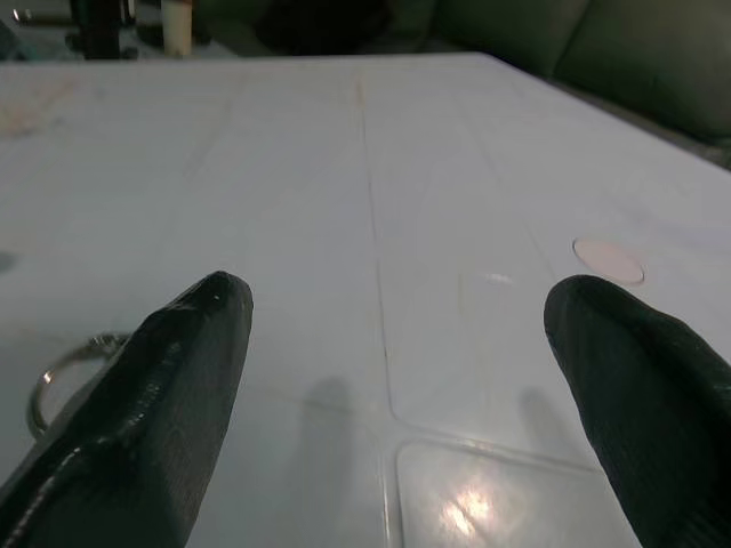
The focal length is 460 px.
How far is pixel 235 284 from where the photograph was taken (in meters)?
0.096

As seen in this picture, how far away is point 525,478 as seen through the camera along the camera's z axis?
163 millimetres

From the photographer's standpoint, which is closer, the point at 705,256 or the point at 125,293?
the point at 125,293

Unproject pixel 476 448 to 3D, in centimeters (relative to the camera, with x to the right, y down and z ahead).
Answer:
(4.0, 6.5, 16.9)

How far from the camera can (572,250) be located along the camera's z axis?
30.1 cm

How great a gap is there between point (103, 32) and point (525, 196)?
1.021 metres

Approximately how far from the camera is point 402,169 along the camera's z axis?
34.4 cm

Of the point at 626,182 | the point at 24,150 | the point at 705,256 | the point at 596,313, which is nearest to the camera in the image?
the point at 596,313

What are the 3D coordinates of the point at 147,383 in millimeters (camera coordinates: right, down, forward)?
(-29, 15, 61)

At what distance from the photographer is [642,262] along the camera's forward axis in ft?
1.015

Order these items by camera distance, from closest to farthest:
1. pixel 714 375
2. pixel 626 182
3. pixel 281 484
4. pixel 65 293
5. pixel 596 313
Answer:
1. pixel 714 375
2. pixel 596 313
3. pixel 281 484
4. pixel 65 293
5. pixel 626 182

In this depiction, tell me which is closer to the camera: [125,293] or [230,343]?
[230,343]

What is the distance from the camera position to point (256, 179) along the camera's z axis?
0.287 metres

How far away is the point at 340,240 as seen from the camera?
0.839ft

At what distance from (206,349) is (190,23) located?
135.0cm

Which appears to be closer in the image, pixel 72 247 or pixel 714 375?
pixel 714 375

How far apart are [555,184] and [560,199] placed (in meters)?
0.027

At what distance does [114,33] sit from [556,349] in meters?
1.179

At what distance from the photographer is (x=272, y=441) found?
0.154m

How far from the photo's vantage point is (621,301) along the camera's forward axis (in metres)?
0.082

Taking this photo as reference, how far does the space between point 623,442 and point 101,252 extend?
0.693 ft

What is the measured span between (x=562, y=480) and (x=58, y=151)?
301mm

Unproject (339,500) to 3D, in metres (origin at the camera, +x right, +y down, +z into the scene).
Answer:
(-0.008, 0.072, 0.144)
